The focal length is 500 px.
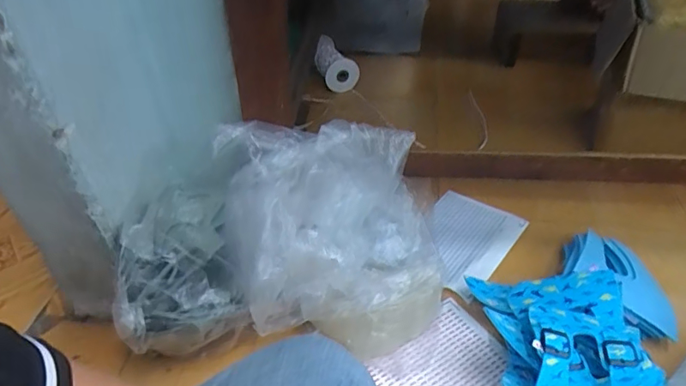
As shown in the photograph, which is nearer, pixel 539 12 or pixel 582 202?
pixel 582 202

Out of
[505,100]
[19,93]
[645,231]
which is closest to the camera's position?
[19,93]

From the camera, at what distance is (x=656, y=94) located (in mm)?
816

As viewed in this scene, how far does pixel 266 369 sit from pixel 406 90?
1048mm

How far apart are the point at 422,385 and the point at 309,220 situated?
24.2 centimetres

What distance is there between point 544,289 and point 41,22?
646 mm

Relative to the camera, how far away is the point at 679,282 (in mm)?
725

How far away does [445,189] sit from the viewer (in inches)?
34.16

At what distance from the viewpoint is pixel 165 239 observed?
1.997 feet

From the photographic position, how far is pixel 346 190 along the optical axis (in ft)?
2.005

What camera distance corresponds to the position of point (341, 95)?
47.72 inches

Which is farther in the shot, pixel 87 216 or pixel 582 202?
pixel 582 202

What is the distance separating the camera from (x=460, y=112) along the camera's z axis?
1163mm

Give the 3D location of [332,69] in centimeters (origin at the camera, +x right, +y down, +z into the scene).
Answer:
(-2.5, -28.2, 114.8)

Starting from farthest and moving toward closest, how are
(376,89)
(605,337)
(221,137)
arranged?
(376,89), (221,137), (605,337)

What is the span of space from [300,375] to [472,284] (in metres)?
0.364

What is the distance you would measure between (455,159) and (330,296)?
0.239m

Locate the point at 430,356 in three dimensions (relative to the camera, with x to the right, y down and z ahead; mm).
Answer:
(111, 206, 631)

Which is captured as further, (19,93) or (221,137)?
(221,137)

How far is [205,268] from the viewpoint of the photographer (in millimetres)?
589

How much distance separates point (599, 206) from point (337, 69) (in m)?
0.620

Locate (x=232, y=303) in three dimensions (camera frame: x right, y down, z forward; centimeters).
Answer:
(-13.3, 13.3, 60.6)

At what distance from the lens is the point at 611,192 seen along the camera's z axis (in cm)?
84.8
